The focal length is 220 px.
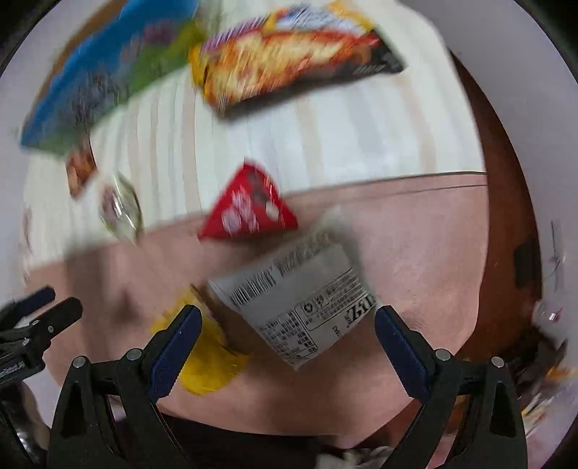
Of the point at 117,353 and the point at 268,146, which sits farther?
the point at 117,353

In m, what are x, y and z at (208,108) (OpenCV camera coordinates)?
(-0.068, -0.119, 0.161)

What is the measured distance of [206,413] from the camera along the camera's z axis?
19.2cm

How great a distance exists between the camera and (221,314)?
174 millimetres

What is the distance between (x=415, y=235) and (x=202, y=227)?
0.17m

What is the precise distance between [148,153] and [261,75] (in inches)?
5.34

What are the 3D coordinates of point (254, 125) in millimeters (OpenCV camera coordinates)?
(-25, -92, 154)

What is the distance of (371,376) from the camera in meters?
0.17

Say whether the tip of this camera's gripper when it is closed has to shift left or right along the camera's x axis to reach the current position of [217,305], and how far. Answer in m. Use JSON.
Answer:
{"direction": "left", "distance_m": 0.058}

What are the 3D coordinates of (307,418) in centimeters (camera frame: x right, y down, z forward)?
(2.1, 17.4, 17.2)

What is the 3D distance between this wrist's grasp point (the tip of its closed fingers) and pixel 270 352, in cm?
7.4

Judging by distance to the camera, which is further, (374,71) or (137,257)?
(137,257)

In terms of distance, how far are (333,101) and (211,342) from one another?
214 millimetres

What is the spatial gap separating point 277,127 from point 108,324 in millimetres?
275

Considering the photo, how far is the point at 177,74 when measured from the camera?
162mm

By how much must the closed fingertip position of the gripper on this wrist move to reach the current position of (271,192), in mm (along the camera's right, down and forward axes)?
(-11, -70, 16)

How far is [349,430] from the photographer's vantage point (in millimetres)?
167

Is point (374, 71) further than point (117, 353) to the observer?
No

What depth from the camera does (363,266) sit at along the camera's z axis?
16.1cm

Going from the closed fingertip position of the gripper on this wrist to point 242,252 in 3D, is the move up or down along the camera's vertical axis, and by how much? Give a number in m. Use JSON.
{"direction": "up", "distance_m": 0.030}

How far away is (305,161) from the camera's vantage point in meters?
0.15

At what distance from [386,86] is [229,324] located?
0.826 ft

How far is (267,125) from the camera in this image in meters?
0.15

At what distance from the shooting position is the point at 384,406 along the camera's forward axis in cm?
16.9

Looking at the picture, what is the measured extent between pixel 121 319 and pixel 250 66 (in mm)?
264
